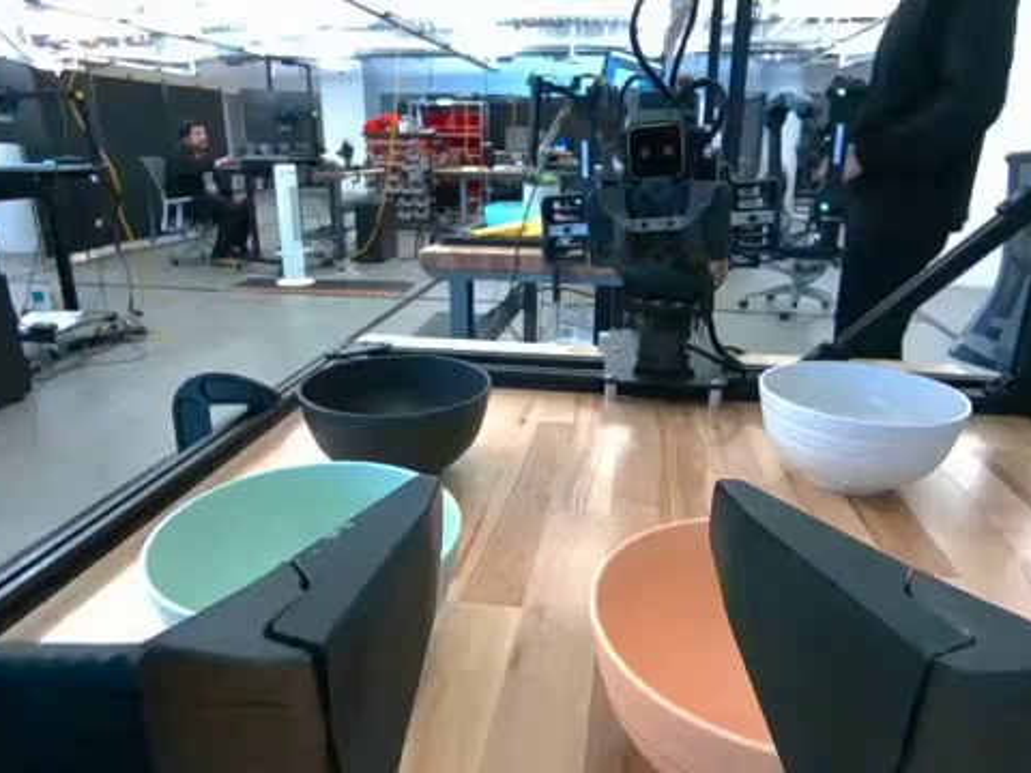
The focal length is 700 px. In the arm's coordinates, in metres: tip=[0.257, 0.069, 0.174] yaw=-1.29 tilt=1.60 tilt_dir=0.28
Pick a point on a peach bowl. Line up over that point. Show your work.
Peach bowl: at (673, 632)
Spot straight below the gripper: below the picture
Gap right in the picture ≈ 0.059 m
Gap up in the picture ≈ 0.183 m
Picture right, in the arm's axes = (cos(yaw), sin(yaw)) = (cos(-1.29), sin(-1.29)) = (0.277, -0.961)
Picture up, in the arm's axes = (-sin(yaw), cos(yaw)) = (0.961, 0.277)
Move = gap right · picture right + gap up · picture up = 0.059 · (0.277, -0.961) + 0.183 · (0.961, 0.277) = (0.192, -0.006) m
Goal = tip + move = (0.257, 0.069) + (0.192, -0.006) = (0.449, 0.063) m
Distance to move = √(0.192² + (-0.006)²) = 0.192 m
Lined up already (within 0.02 m)? 0.192 ≥ 0.02, so no
